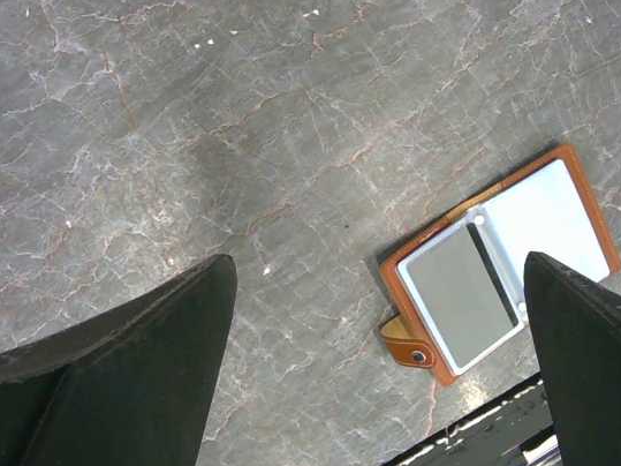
[request] Forward distance along the tool axis, fingertips to the card holder at (x=415, y=352)? In cm, please.
[reply] Approximately 4.4 cm.
[request] Should you shift left or right to be lined up with the card holder at (x=415, y=352)?
[reply] Right.
